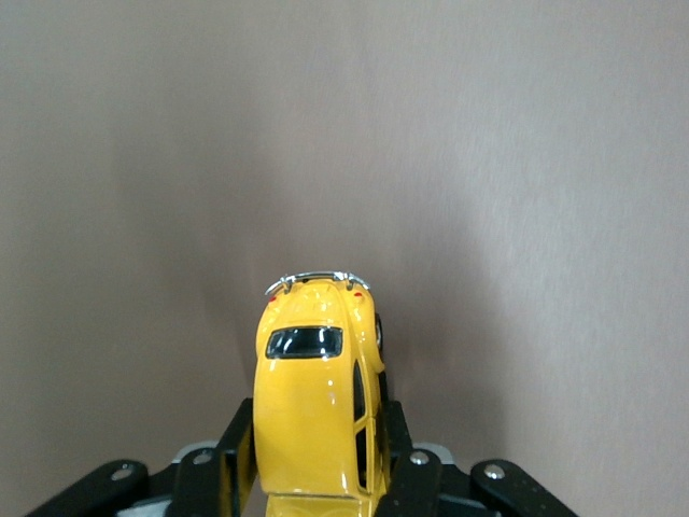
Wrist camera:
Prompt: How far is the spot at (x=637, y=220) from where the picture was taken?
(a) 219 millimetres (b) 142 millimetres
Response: (b) 142 millimetres

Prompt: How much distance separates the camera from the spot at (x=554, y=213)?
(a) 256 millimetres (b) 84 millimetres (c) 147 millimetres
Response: (c) 147 millimetres

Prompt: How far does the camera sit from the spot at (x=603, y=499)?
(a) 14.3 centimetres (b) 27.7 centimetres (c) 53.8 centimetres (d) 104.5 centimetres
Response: (a) 14.3 centimetres

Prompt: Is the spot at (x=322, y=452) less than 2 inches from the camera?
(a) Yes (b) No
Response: (b) No

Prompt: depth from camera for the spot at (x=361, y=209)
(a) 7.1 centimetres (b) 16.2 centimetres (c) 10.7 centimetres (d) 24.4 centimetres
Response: (b) 16.2 centimetres

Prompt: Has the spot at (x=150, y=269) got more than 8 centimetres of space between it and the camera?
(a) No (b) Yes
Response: (b) Yes

